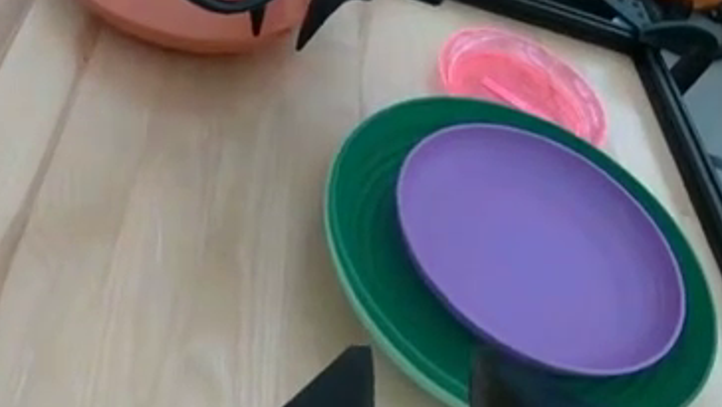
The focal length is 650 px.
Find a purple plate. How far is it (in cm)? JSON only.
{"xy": [536, 245], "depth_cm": 41.8}
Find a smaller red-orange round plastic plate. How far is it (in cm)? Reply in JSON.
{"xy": [500, 68], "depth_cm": 55.7}
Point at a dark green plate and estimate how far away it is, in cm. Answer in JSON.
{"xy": [421, 336], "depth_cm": 32.4}
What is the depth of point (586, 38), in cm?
64.2
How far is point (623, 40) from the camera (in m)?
0.65
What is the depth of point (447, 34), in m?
0.57
